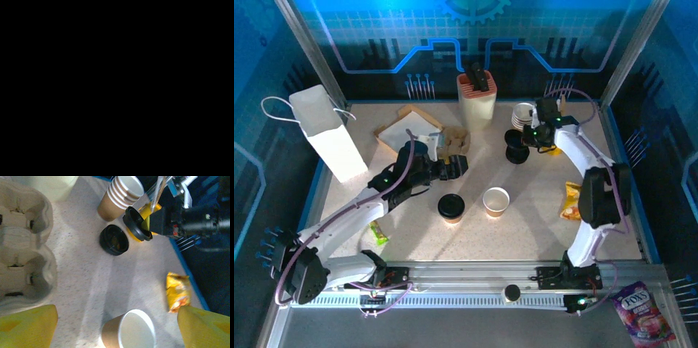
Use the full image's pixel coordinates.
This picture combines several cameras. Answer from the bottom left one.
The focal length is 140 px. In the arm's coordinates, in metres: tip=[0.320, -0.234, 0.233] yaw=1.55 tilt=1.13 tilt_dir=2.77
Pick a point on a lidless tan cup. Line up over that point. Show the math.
Lidless tan cup: at (133, 334)
Going straight down, the gripper lands at: (44, 332)
Gap right in the picture ≈ 0.147 m
Gap up in the picture ≈ 0.000 m
Picture right, in the arm's axes = (cos(yaw), sin(yaw)) = (cos(1.55), sin(1.55)) = (0.021, 1.000)
Picture up, in the arm's axes = (-sin(yaw), cos(yaw)) = (-1.000, 0.021)
Move = gap right × picture right + gap up × picture up = 0.147 × (0.021, 1.000) + 0.000 × (-1.000, 0.021) = (0.003, 0.147) m
Target = tip + move = (0.320, -0.234) + (0.003, 0.147) = (0.323, -0.087) m
Distance to move = √(0.003² + 0.147²) = 0.147 m
Lined up before moving (within 0.02 m)? 0.147 ≥ 0.02, so no
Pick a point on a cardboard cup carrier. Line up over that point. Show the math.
Cardboard cup carrier: at (21, 247)
Going straight down, the gripper lands at: (44, 332)
Gap right in the picture ≈ -0.076 m
Gap up in the picture ≈ 0.103 m
Picture right, in the arm's axes = (cos(yaw), sin(yaw)) = (cos(1.55), sin(1.55)) = (0.021, 1.000)
Picture up, in the arm's axes = (-sin(yaw), cos(yaw)) = (-1.000, 0.021)
Move = gap right × picture right + gap up × picture up = -0.076 × (0.021, 1.000) + 0.103 × (-1.000, 0.021) = (-0.105, -0.074) m
Target = tip + move = (0.320, -0.234) + (-0.105, -0.074) = (0.215, -0.308) m
Distance to move = √((-0.105)² + (-0.074)²) = 0.128 m
Lined up before moving (within 0.02 m)? 0.128 ≥ 0.02, so no
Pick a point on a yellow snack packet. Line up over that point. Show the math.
Yellow snack packet: at (177, 290)
Going straight down, the gripper lands at: (44, 332)
Gap right in the picture ≈ 0.376 m
Gap up in the picture ≈ 0.143 m
Picture right, in the arm's axes = (cos(yaw), sin(yaw)) = (cos(1.55), sin(1.55)) = (0.021, 1.000)
Picture up, in the arm's axes = (-sin(yaw), cos(yaw)) = (-1.000, 0.021)
Move = gap right × picture right + gap up × picture up = 0.376 × (0.021, 1.000) + 0.143 × (-1.000, 0.021) = (-0.135, 0.379) m
Target = tip + move = (0.320, -0.234) + (-0.135, 0.379) = (0.185, 0.145) m
Distance to move = √((-0.135)² + 0.379²) = 0.402 m
Lined up before moving (within 0.02 m)? 0.402 ≥ 0.02, so no
